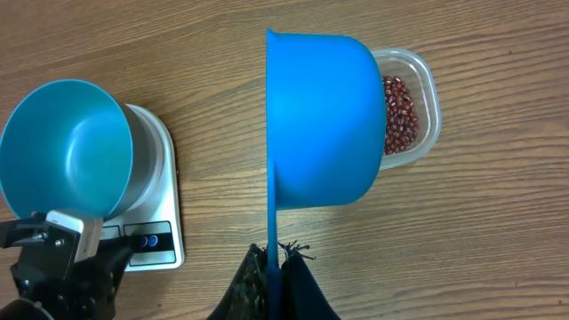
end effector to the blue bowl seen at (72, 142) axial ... 27.1 centimeters
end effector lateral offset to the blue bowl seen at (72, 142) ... Left 27.3 centimeters
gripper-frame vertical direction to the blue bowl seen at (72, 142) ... Down
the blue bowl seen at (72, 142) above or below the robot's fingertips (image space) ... Above
